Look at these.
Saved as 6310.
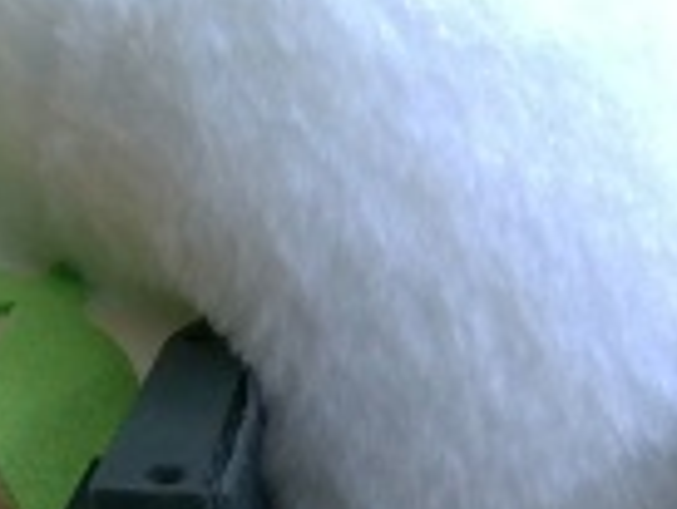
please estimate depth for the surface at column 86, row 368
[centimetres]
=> 10.1 cm
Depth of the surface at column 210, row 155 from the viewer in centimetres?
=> 8.4 cm
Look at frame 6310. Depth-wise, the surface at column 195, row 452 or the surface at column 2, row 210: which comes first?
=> The surface at column 195, row 452
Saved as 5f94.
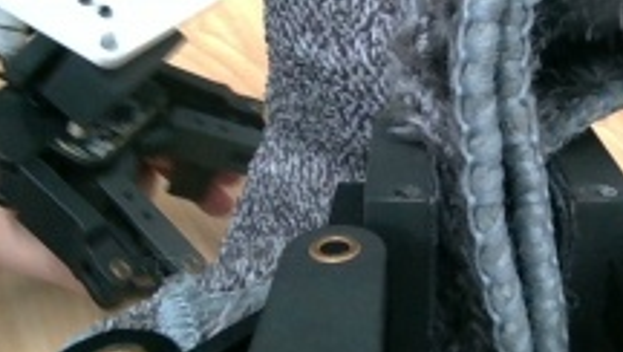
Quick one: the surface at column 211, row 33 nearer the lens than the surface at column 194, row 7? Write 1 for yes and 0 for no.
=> 0
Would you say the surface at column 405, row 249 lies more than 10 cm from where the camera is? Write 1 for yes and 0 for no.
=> 0
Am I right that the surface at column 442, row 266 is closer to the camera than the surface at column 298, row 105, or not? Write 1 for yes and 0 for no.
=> 1
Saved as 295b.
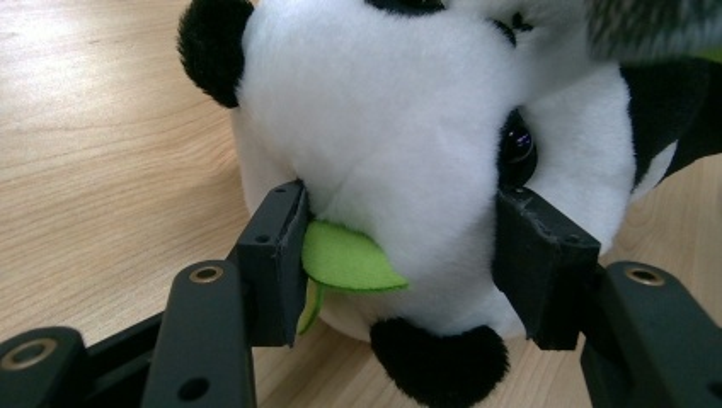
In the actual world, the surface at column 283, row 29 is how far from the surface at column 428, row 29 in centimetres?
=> 3.7 cm
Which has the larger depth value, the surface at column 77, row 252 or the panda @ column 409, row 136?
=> The surface at column 77, row 252
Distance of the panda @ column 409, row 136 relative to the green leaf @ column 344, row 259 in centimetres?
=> 3.3 cm
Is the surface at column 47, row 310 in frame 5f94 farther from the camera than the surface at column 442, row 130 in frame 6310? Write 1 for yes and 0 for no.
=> 1
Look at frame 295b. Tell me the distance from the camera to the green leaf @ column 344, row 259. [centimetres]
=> 8.5 cm
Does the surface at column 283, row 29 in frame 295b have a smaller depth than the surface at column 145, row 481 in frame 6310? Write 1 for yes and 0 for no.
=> 0
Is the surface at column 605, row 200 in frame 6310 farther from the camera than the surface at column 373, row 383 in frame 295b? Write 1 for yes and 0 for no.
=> 0
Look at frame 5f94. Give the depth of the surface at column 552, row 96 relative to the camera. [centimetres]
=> 8.1 cm
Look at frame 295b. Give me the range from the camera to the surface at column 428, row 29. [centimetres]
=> 9.1 cm
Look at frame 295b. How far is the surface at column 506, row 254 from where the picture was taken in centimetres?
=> 8.1 cm
